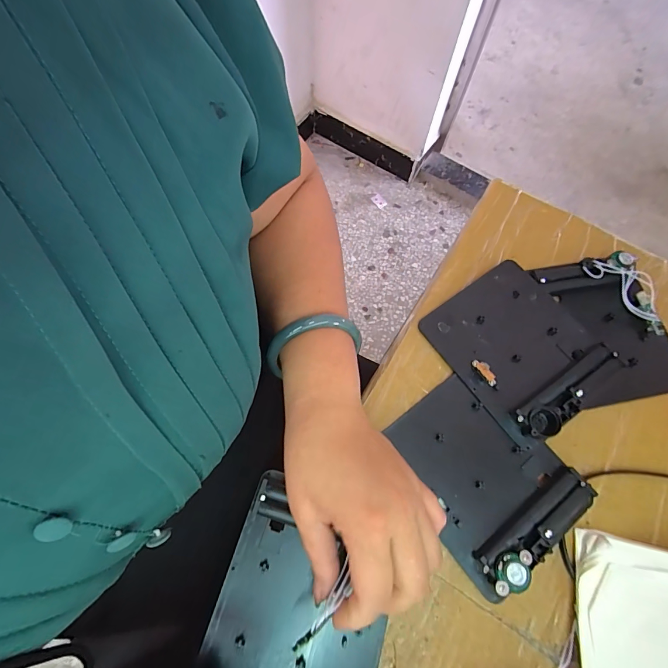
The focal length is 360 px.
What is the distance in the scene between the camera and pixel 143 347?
151mm

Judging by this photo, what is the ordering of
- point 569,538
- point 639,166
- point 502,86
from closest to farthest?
point 569,538 → point 639,166 → point 502,86

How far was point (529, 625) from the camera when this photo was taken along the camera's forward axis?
24.6cm

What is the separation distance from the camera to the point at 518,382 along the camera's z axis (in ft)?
0.957

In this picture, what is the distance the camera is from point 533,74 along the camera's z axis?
1.458 meters

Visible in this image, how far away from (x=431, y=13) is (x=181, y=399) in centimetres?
111.7

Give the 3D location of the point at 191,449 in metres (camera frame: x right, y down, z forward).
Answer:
(-0.069, 0.056, 0.174)

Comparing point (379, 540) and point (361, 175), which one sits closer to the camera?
point (379, 540)

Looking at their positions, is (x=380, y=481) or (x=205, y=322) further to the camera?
(x=380, y=481)

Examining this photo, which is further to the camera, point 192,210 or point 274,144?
point 274,144

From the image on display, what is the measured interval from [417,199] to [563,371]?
115.4 cm

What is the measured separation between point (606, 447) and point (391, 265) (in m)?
0.996

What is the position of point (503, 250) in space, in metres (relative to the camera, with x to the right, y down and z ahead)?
(0.164, -0.081, 0.350)

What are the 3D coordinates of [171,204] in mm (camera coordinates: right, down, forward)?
(-67, -54, 149)

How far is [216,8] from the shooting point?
0.149m

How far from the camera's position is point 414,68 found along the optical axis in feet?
3.372

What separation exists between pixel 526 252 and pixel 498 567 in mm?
272

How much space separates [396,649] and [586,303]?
1.031 ft

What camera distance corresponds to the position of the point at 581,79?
1413 millimetres

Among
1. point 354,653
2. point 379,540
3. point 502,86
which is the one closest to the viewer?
point 379,540

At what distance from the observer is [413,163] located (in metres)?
1.252

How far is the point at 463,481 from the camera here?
27.4 cm

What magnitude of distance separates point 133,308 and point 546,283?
321 mm
